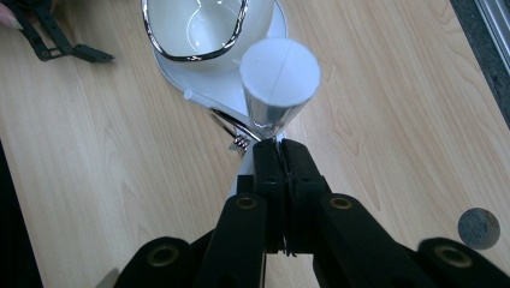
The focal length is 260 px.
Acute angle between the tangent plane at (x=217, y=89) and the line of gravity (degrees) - 88°
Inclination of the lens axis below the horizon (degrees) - 86°
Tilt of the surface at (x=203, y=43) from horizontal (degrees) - 7°
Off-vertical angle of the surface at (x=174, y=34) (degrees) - 31°
